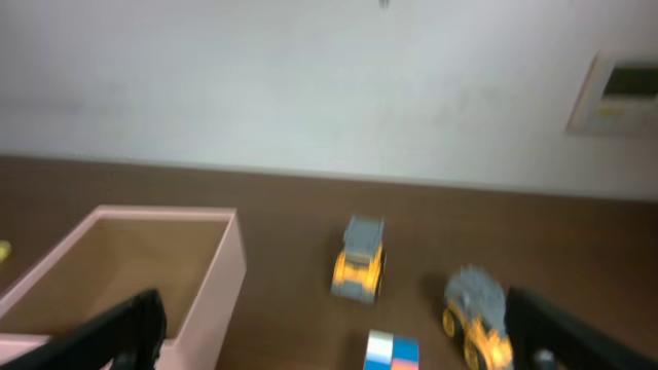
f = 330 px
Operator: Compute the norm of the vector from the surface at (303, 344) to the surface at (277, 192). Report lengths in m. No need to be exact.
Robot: 0.33
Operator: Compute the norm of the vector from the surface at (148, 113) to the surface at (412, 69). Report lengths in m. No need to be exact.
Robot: 0.54
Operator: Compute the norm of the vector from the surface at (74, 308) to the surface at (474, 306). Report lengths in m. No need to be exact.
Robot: 0.46
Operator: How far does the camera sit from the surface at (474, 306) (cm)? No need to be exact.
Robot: 35
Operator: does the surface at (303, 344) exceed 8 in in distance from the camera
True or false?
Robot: true
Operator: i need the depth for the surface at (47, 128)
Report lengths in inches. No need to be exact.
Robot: 30
